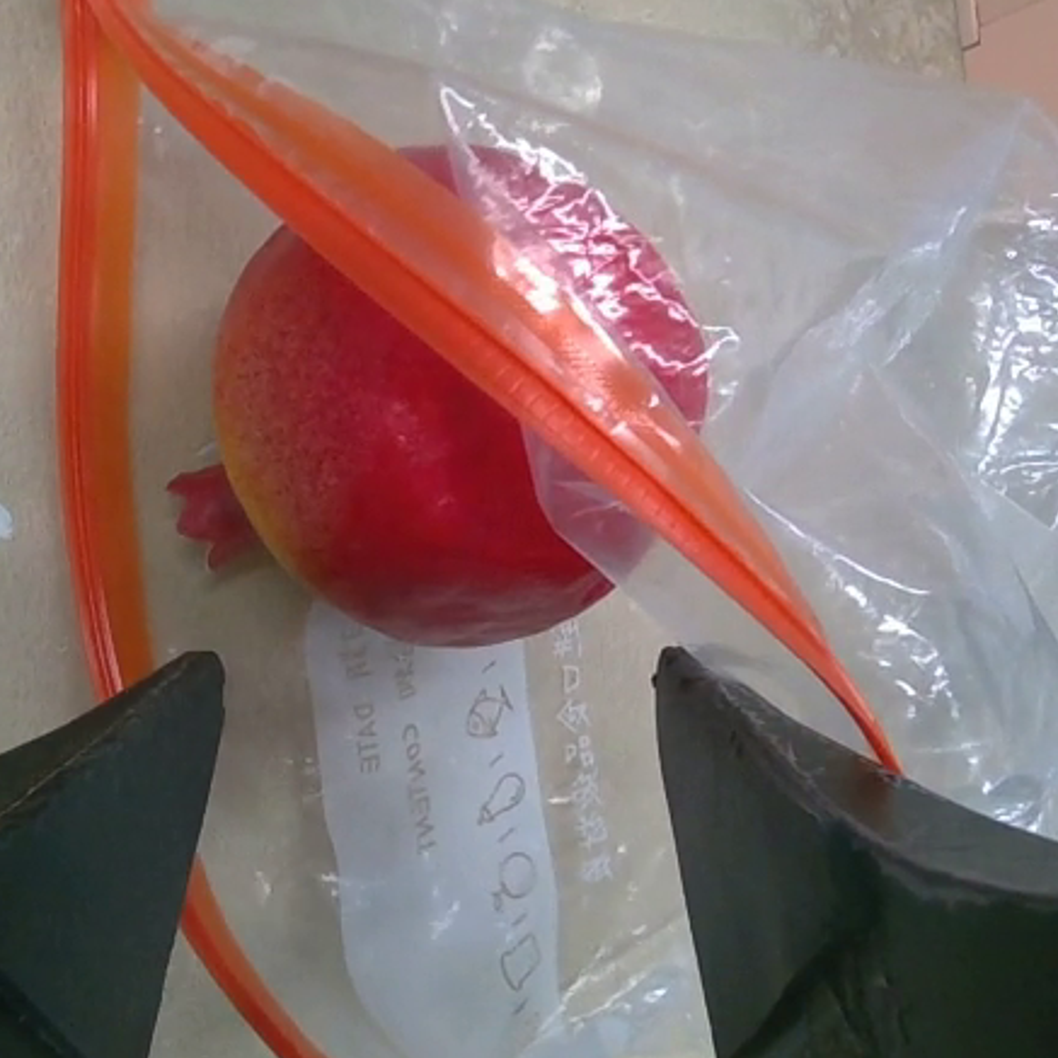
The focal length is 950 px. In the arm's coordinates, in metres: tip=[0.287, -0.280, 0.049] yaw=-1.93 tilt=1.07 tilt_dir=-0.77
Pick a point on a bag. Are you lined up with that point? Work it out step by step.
Bag: pixel (410, 945)
Where the gripper would land if lowered vertically: (336, 660)
Gap right in the image ≈ 0.018 m
Gap up in the image ≈ -0.056 m
Image right, in the arm's axes = (cos(yaw), sin(yaw)) = (cos(-1.93), sin(-1.93)) = (-0.352, -0.936)
Image up, in the arm's axes = (-sin(yaw), cos(yaw)) = (0.936, -0.352)
Move = gap right × image right + gap up × image up = 0.018 × (-0.352, -0.936) + (-0.056) × (0.936, -0.352) = (-0.059, 0.003) m
Goal = tip + move = (0.287, -0.280) + (-0.059, 0.003) = (0.228, -0.277) m
Distance to move = √((-0.059)² + 0.003²) = 0.059 m
Lined up (within 0.02 m)? 0.059 ≥ 0.02, so no
